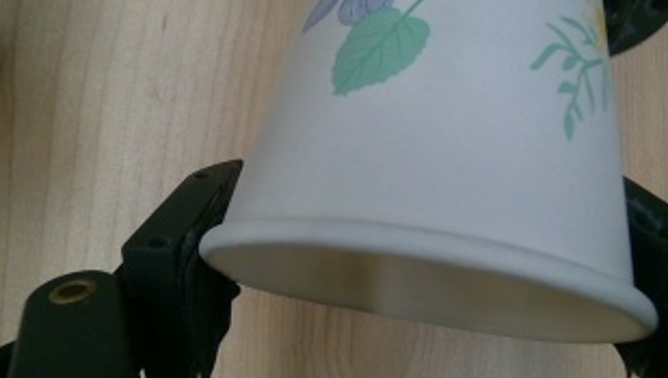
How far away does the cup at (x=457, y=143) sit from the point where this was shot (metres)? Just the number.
0.049
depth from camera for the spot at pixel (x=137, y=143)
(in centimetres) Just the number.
15.6
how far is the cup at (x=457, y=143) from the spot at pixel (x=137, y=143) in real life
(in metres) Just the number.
0.132
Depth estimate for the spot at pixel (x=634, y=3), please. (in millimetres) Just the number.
78
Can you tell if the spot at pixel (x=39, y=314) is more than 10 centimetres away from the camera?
No
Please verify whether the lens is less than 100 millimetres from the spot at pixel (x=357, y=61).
Yes
